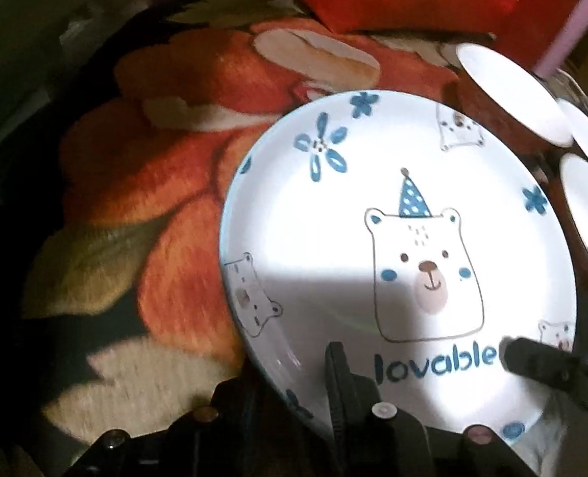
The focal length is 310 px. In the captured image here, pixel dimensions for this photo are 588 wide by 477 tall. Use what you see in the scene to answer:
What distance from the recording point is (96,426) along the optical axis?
0.108 m

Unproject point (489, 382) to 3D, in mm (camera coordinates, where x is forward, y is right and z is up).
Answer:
(122, 98, -69)

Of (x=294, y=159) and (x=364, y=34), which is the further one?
(x=364, y=34)

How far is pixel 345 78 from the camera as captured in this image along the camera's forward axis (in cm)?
22.3

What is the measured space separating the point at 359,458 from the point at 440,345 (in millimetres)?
91

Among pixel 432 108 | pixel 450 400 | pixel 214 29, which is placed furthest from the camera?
pixel 214 29

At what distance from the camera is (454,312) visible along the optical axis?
13.9cm

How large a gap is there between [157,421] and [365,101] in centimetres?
19.0

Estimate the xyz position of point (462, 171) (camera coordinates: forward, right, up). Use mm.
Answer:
(166, 99, 42)

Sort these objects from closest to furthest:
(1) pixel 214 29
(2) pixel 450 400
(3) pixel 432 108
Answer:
(2) pixel 450 400 → (3) pixel 432 108 → (1) pixel 214 29

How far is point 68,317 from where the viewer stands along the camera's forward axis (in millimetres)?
128

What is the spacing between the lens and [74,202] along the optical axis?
0.510ft

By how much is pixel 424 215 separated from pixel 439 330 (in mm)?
62

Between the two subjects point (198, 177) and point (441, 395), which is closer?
point (441, 395)

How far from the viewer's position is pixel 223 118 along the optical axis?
191mm

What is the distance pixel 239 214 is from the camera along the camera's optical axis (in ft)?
0.409

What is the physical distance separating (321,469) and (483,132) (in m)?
0.201

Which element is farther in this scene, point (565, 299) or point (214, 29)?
point (214, 29)

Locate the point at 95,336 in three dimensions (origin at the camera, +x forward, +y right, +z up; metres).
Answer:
(0.127, -0.098, -0.045)

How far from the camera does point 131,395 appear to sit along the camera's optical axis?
0.385 feet

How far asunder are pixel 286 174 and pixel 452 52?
0.960 ft

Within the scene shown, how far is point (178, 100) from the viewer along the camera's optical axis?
19.7 cm

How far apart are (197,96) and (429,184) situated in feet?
0.537
